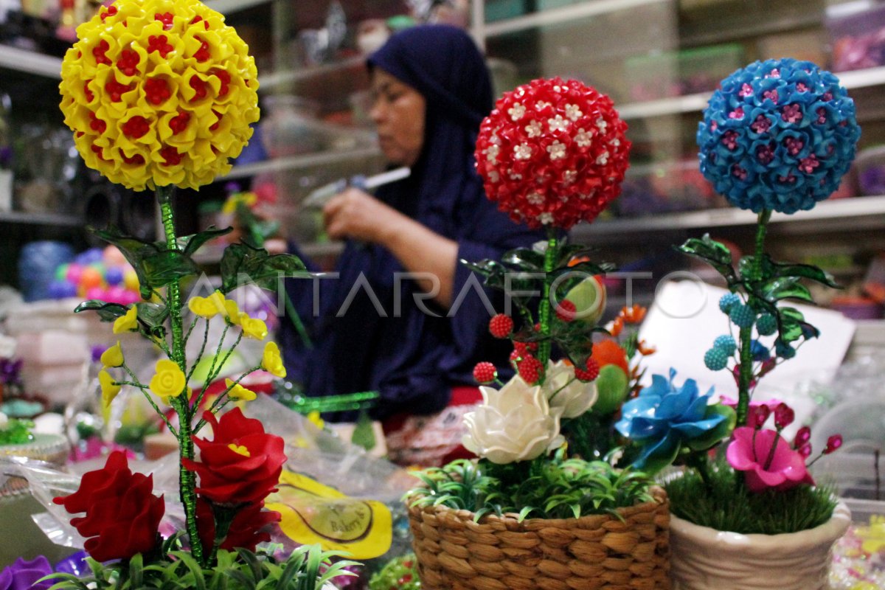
Operator: How far from the camera would you say the blue flower ball seen at column 777, row 136 is, in inches?
Robot: Roughly 36.0 inches.
Operator: How far apart, point to point, are the red flower ball seen at column 553, row 152 and the green leafy foliage seen at column 532, row 488, in inches?
Robot: Roughly 10.2 inches.
Operator: What's the z-distance of the red flower ball seen at column 553, row 152 from the camera, in inches?
Robot: Roughly 34.5 inches.
Operator: In the actual world, the blue flower ball seen at column 777, row 136 is how far from the green beaded stem seen at column 181, row 362, in inches?
Robot: Roughly 19.3 inches.
Operator: How far back from the lens is pixel column 714, row 161, in inches?
Robot: Roughly 37.5 inches.
Operator: What's the camera's distance to the green beaded stem seen at column 181, row 362, in inches?
Robot: Roughly 32.1 inches.
Operator: What's the range from the camera to the green leafy foliage seen at column 532, row 488, in inches?
Robot: Roughly 35.4 inches.
Operator: Can you tell how far pixel column 223, row 80 is from the camera, in inches?
Robot: Roughly 31.3 inches.
